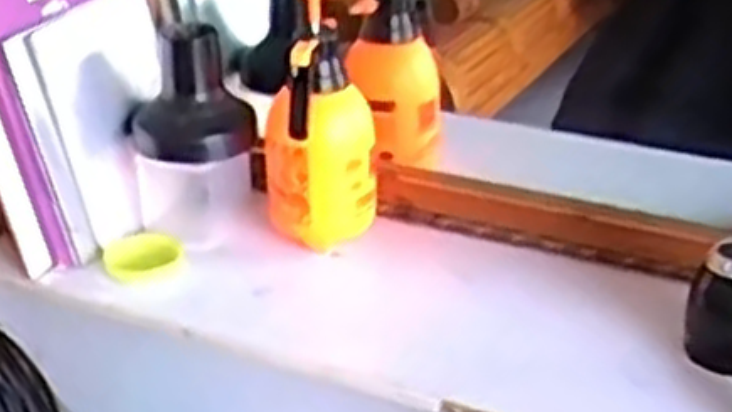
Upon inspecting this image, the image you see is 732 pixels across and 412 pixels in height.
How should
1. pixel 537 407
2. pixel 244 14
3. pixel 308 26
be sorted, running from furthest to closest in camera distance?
pixel 244 14, pixel 308 26, pixel 537 407

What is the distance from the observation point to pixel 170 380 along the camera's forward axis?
1.755m

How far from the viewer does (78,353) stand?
5.855 feet

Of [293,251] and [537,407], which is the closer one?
[537,407]

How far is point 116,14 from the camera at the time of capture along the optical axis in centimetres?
146.3

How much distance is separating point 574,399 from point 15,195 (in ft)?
2.152

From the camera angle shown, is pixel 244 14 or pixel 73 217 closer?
pixel 73 217

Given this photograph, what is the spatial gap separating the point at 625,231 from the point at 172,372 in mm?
744

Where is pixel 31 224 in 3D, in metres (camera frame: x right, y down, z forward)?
(-0.386, 0.021, 1.345)

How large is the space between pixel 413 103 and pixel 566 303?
1.230 feet

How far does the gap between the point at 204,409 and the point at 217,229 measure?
439mm

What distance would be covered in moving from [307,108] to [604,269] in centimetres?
37.4

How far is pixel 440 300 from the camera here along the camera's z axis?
1.306 metres

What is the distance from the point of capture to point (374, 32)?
1.468m

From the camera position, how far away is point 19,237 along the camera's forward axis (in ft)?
4.424

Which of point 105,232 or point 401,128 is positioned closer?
point 105,232

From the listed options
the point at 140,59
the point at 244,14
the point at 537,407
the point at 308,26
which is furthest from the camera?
the point at 244,14

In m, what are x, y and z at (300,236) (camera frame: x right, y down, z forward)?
(-0.077, 0.036, 1.389)

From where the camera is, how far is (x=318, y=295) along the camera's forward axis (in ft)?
4.393

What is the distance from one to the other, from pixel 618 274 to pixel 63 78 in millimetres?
676

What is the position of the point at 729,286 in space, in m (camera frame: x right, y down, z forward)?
(0.347, 0.077, 1.148)

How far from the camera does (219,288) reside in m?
1.336

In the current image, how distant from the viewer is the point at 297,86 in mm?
1285
